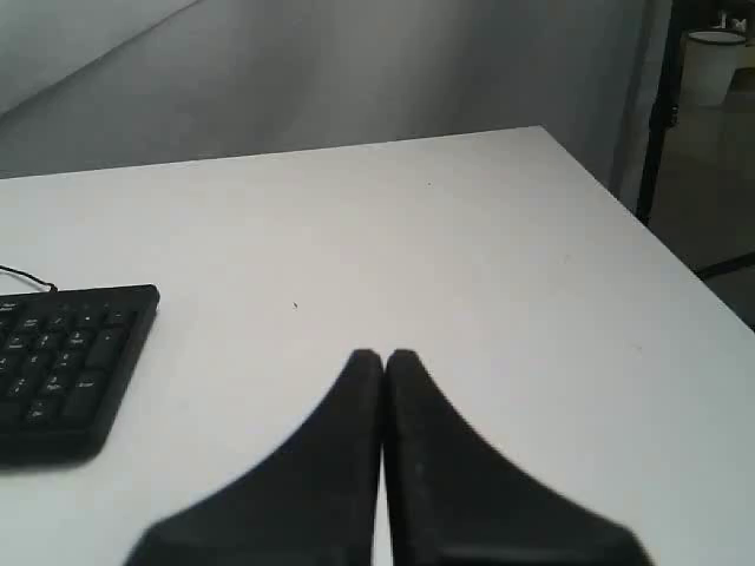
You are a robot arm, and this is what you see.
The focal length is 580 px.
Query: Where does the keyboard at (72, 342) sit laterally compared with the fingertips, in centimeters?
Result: 19.1 left
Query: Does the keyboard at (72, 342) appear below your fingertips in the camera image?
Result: no
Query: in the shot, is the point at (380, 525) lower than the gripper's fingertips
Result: yes
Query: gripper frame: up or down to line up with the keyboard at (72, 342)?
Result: down
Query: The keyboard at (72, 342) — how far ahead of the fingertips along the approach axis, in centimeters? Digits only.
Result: 23.1
